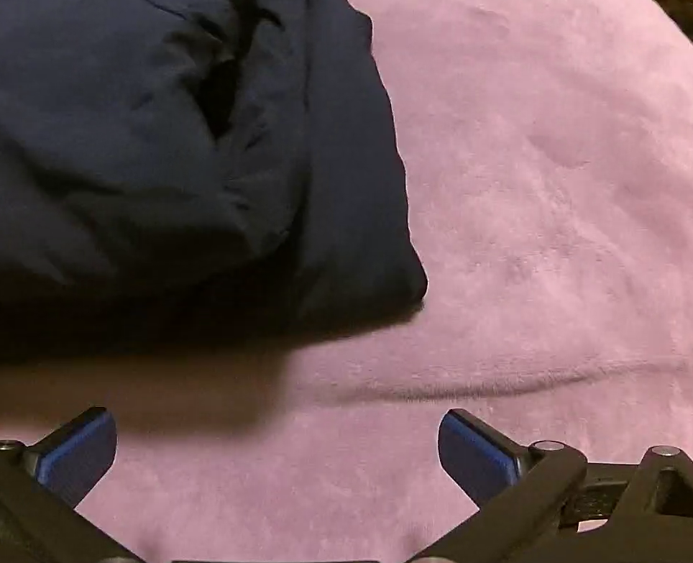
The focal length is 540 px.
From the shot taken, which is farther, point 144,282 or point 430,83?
point 430,83

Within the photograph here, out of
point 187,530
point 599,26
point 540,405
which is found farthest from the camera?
point 599,26

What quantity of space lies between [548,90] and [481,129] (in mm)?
84

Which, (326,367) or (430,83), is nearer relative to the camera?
(326,367)

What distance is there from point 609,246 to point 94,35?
279 mm

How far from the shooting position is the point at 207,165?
0.16 metres

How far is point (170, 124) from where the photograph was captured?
16.2 cm

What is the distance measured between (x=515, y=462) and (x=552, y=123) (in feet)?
0.99

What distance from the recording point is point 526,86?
36.0 cm

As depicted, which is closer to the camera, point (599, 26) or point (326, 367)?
point (326, 367)

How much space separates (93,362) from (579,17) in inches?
19.50

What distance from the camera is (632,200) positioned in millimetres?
303

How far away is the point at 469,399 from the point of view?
22.6 cm

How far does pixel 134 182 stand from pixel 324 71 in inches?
5.29

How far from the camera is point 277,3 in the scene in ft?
0.83

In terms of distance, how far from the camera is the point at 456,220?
282mm

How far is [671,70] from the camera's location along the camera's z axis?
41.0 cm

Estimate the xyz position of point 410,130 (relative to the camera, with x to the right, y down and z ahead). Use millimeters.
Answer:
(40, -91, 318)

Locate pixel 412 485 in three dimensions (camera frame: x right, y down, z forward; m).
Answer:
(0.028, 0.081, 0.204)

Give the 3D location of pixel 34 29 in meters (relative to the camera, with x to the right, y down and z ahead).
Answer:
(-0.137, -0.116, 0.194)

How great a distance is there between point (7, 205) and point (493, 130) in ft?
0.92

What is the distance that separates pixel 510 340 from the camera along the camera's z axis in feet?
0.80

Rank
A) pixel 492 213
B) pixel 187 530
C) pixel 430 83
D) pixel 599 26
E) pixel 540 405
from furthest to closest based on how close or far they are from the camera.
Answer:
pixel 599 26, pixel 430 83, pixel 492 213, pixel 540 405, pixel 187 530
